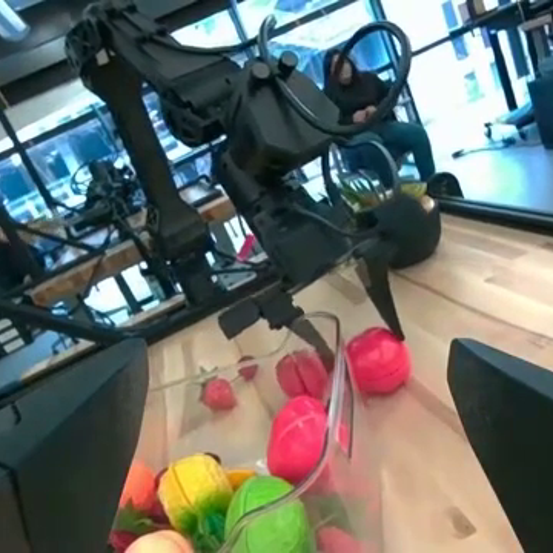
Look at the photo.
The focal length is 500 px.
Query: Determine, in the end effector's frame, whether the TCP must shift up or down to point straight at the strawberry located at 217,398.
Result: down
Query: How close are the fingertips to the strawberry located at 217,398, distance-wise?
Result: approx 39.7 centimeters
